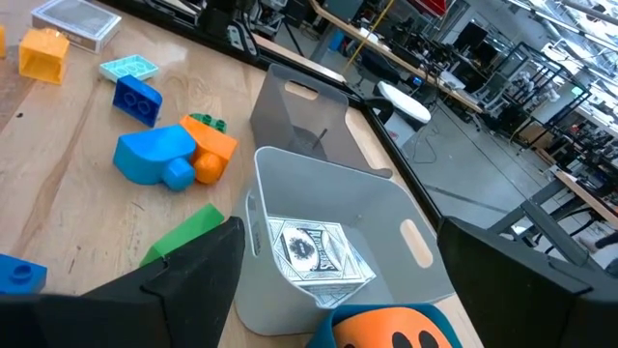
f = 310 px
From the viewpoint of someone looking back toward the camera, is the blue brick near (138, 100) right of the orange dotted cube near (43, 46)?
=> No.
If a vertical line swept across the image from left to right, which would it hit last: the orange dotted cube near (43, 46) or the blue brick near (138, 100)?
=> The blue brick.
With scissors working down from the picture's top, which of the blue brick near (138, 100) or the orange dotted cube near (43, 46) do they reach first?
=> The orange dotted cube.
